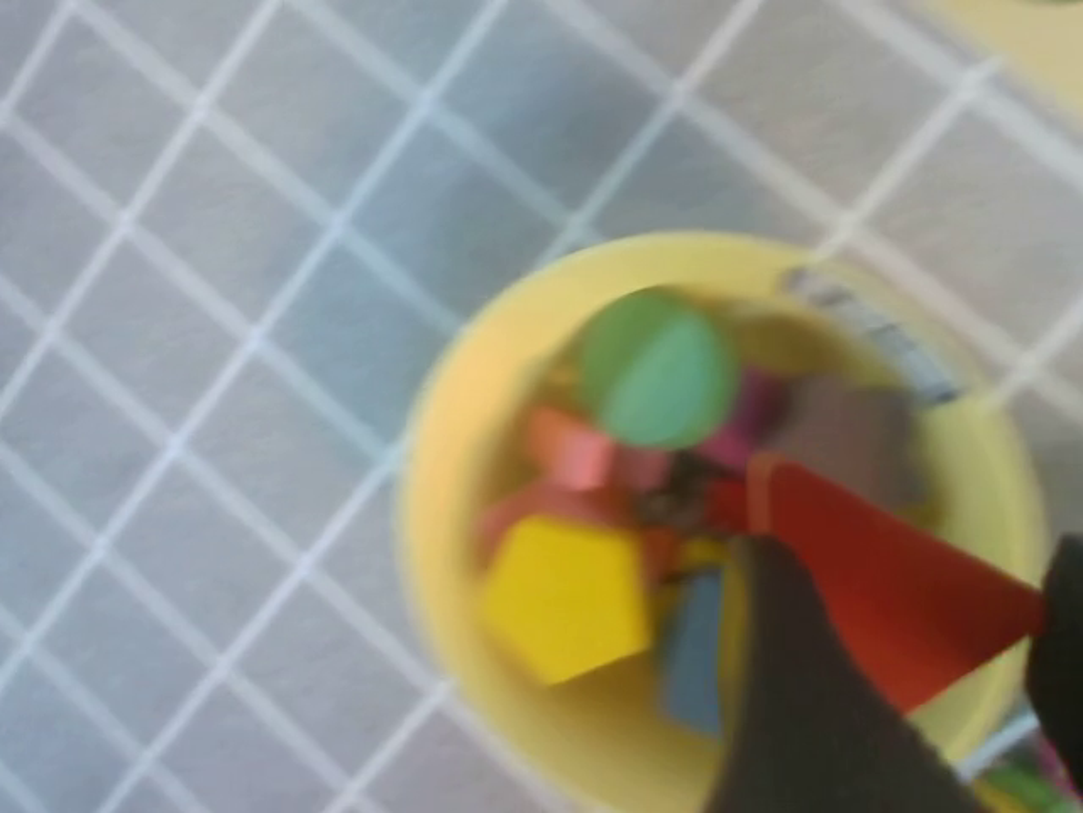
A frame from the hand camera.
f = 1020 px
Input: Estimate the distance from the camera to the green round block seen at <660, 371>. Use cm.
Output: 21.2 centimeters
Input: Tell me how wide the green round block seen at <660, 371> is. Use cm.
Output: 3.6 centimeters
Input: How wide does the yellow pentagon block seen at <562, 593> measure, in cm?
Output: 3.4 centimeters
